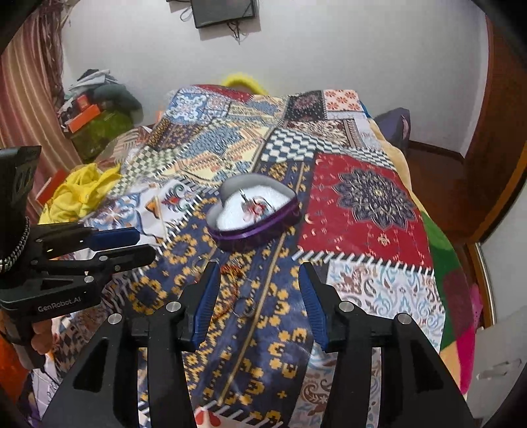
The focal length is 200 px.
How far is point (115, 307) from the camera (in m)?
0.157
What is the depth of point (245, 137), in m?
0.363
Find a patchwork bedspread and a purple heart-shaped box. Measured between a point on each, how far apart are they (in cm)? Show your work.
Patchwork bedspread: at (259, 370), depth: about 12.3 cm
Purple heart-shaped box: at (259, 233), depth: about 20.2 cm
Gap across the image: about 10.0 cm
Depth gap = 20.2 - 12.3 = 7.9 cm
Distance = sqrt(gap across the image^2 + depth gap^2) = sqrt(10.0^2 + 7.9^2) = 12.7 cm
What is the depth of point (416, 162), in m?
1.210
